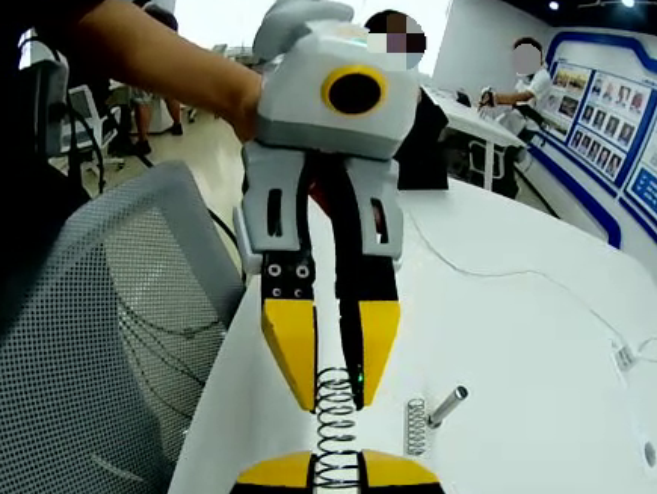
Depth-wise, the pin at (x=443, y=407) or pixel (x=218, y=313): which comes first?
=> Should be the pin at (x=443, y=407).
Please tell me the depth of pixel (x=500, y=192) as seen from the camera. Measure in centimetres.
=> 237 cm from the camera.
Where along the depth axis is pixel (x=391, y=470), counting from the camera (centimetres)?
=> Close to 8 cm.
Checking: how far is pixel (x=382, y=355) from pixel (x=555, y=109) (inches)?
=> I'd say 173 in.
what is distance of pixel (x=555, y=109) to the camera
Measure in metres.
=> 3.00 m from the camera.
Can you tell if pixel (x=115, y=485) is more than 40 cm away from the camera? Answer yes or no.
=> no
